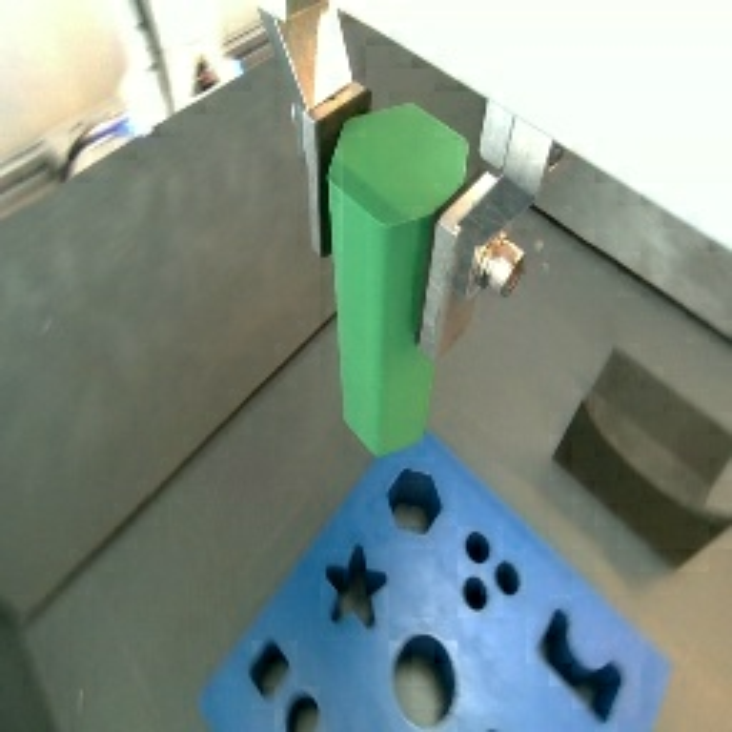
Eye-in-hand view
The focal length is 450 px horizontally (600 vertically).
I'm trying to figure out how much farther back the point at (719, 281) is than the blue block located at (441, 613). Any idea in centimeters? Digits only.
20.2
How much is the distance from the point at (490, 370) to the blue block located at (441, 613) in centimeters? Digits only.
22.0
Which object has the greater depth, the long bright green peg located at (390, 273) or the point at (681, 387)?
point at (681, 387)
